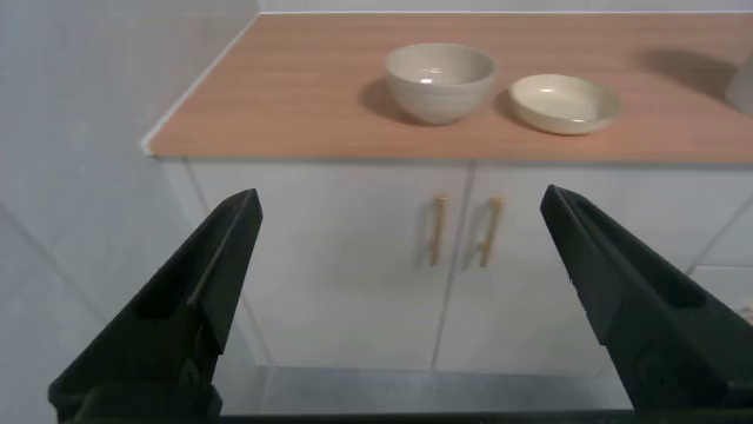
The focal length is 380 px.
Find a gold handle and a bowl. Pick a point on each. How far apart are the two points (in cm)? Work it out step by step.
Gold handle: at (495, 200), depth: about 53.3 cm
Bowl: at (440, 74), depth: about 56.5 cm
Gap across the image: about 20.1 cm
Depth gap = 56.5 - 53.3 = 3.2 cm
Straight-line distance = sqrt(gap across the image^2 + depth gap^2) = sqrt(20.1^2 + 3.2^2) = 20.4 cm
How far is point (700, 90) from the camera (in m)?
0.59
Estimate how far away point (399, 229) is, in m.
0.59
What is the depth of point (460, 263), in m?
0.65
